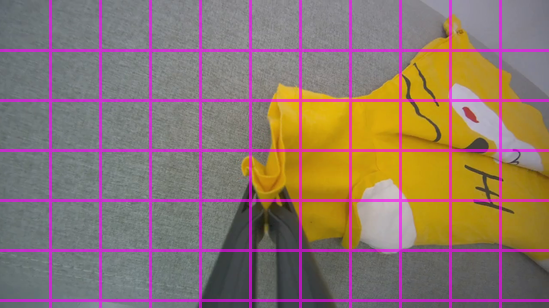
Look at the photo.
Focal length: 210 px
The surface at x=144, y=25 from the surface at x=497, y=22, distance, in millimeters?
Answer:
744 millimetres
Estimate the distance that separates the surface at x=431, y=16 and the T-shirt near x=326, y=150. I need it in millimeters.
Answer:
334 millimetres
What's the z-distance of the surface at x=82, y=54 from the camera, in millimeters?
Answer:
136 millimetres
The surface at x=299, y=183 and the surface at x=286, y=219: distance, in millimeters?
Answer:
68 millimetres
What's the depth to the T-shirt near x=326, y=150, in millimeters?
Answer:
148 millimetres
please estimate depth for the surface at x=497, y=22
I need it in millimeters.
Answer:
468 millimetres
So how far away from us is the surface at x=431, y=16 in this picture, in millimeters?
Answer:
311 millimetres
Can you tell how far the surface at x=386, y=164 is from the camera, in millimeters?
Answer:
174 millimetres
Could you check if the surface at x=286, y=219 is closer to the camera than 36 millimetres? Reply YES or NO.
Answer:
NO
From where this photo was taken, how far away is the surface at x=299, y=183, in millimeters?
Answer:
140 millimetres
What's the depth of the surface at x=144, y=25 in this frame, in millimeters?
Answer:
152 millimetres
